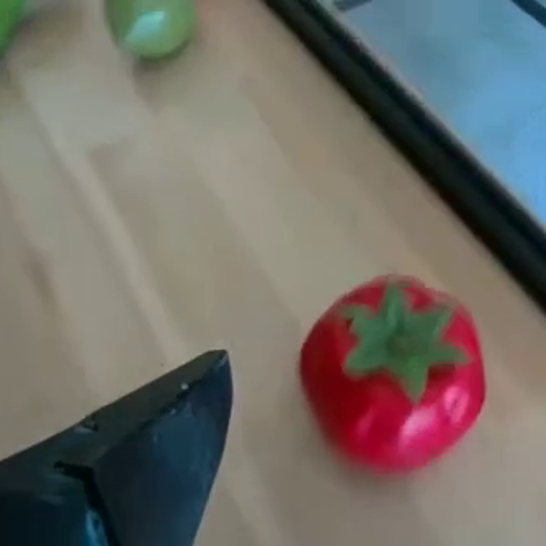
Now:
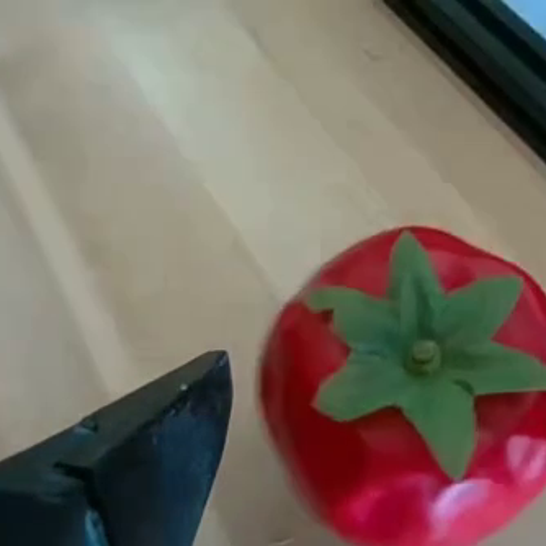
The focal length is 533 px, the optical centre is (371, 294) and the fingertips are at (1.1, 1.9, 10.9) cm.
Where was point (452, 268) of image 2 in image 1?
[417, 299]
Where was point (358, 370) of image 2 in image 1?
[364, 350]
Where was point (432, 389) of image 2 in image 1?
[405, 361]
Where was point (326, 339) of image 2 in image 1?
[347, 333]
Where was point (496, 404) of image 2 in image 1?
[439, 369]
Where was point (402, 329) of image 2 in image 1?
[389, 330]
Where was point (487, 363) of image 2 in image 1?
[435, 349]
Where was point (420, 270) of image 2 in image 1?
[400, 299]
